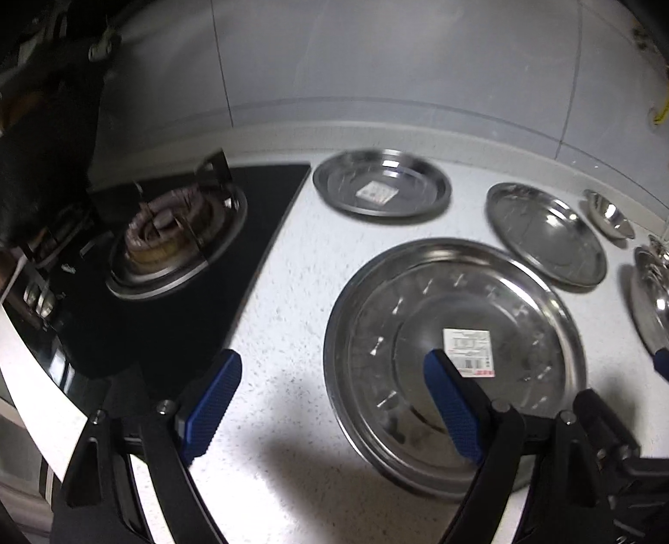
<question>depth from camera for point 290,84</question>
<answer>It's roughly 322 mm from the lens.</answer>
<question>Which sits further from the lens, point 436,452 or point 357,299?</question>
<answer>Point 357,299, it's more distant.</answer>
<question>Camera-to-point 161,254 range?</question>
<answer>220 mm or so.</answer>
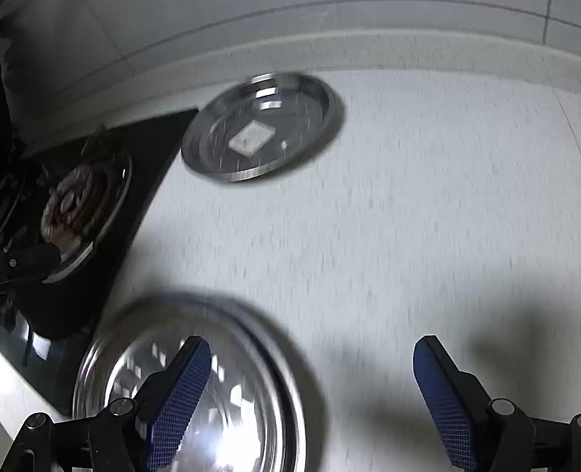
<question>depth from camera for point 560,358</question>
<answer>It's roughly 135 mm from the lens.</answer>
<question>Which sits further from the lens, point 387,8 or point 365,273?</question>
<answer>Point 387,8, it's more distant.</answer>
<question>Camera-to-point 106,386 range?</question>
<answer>207 mm or so.</answer>
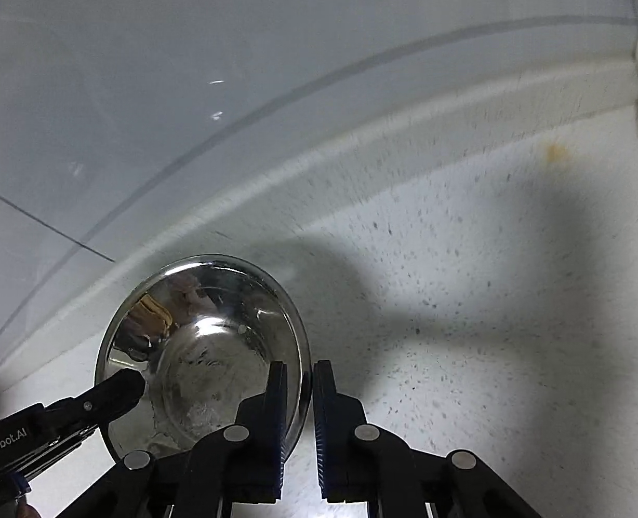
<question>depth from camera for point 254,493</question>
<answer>It's roughly 61 mm from the lens.</answer>
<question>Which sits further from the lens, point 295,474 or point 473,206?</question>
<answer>Point 473,206, it's more distant.</answer>
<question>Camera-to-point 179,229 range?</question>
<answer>209 mm or so.</answer>
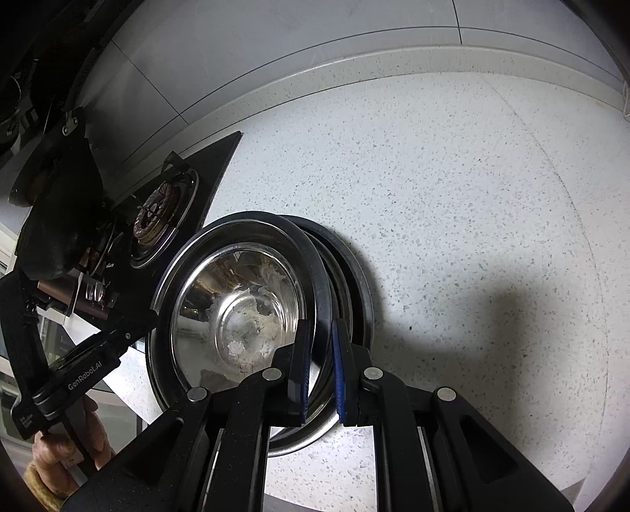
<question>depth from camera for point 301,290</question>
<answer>It's roughly 142 mm from the lens.</answer>
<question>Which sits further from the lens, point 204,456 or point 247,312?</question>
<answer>Point 247,312, it's more distant.</answer>
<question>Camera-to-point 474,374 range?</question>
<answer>116 mm or so.</answer>
